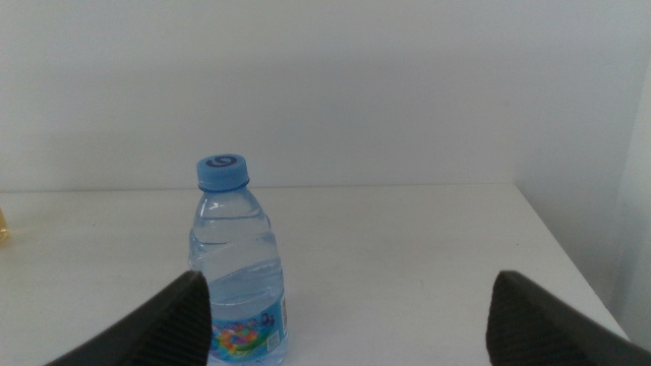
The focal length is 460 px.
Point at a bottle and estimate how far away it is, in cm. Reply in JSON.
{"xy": [234, 250], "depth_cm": 30.7}
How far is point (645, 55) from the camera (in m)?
0.573
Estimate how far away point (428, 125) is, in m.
0.622
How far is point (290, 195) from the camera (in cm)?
63.7
